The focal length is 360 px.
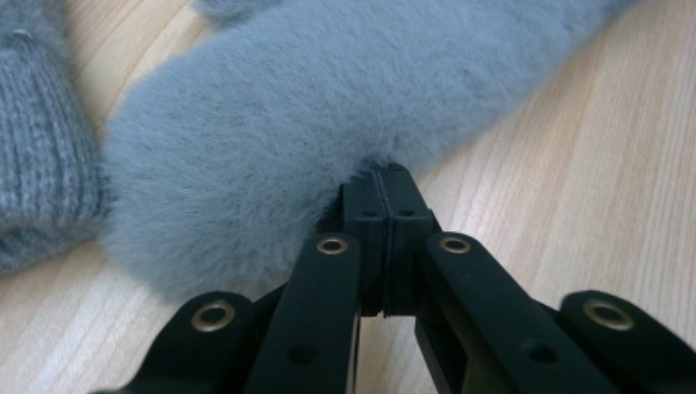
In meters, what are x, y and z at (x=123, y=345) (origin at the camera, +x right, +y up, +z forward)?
(-0.063, -0.042, 0.099)

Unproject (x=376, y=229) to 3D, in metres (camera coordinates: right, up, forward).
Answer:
(0.006, -0.007, 0.079)

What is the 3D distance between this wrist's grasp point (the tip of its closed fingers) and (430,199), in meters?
0.022

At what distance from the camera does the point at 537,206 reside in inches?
4.95

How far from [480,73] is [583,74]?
0.061 metres

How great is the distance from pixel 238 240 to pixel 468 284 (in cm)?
5.8

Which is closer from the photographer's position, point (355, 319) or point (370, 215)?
point (355, 319)

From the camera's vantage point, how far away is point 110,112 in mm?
123

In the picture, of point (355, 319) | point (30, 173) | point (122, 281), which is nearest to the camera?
point (355, 319)

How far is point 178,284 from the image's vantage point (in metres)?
0.089

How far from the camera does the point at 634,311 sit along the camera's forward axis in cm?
5.8

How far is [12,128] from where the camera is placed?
8.5 centimetres

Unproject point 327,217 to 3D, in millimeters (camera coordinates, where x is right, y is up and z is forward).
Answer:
(-6, -6, 99)

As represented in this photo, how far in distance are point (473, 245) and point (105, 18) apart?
15.5 centimetres

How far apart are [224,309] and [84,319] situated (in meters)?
0.068

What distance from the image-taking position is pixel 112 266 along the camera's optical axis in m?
0.106

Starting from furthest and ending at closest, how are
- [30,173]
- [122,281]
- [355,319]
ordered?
1. [122,281]
2. [30,173]
3. [355,319]

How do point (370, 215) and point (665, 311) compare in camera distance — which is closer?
point (370, 215)

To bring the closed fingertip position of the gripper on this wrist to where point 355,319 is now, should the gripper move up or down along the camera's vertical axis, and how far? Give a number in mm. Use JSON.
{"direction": "down", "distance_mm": 18}

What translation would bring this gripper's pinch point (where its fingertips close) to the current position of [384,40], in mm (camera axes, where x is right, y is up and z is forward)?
(2, 53, 4)

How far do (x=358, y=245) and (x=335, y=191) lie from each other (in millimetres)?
29

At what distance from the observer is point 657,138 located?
140mm

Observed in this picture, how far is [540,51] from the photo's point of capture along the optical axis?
0.439 ft

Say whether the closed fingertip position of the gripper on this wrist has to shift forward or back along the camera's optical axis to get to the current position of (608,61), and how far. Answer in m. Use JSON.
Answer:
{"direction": "forward", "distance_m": 0.039}

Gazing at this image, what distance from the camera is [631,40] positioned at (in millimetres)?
155

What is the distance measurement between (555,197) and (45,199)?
151mm
